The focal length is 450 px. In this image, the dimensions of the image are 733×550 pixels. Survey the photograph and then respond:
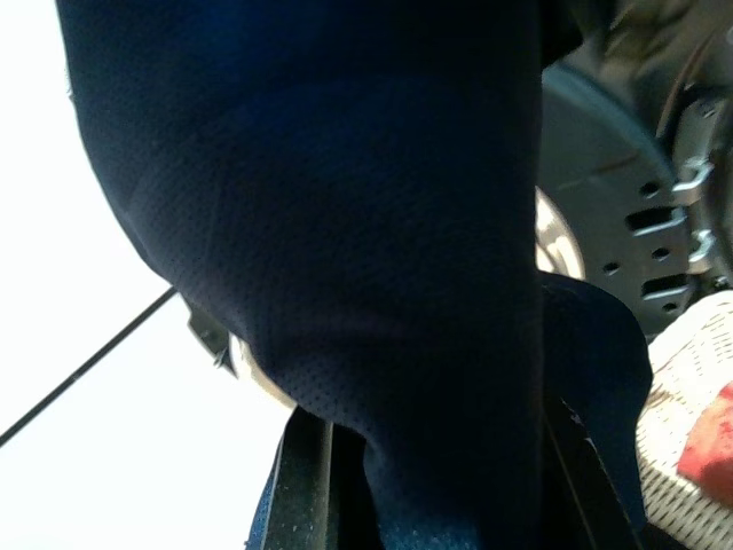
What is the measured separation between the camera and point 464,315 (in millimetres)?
64

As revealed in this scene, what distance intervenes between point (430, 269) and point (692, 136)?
31.1cm

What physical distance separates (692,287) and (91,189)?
5.103 ft

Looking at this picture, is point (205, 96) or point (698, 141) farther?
point (698, 141)

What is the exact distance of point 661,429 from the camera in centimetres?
29.8

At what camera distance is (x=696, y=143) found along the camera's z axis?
11.15 inches

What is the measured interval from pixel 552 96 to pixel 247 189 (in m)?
0.238

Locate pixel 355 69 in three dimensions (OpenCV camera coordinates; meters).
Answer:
(-0.001, -0.030, 0.064)

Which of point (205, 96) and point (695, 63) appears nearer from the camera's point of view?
point (205, 96)

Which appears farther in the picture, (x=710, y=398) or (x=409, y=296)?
(x=710, y=398)

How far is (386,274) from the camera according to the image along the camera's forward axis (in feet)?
0.204

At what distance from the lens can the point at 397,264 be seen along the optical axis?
0.062 m

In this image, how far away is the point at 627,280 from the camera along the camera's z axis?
31.4cm

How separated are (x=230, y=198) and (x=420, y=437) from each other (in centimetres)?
4.3

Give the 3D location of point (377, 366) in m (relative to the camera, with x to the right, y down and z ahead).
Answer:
(0.002, 0.012, 0.064)

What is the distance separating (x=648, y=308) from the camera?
32.5cm

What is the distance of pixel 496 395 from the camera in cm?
6.4

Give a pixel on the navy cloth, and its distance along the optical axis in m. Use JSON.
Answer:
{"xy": [343, 275], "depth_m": 0.063}
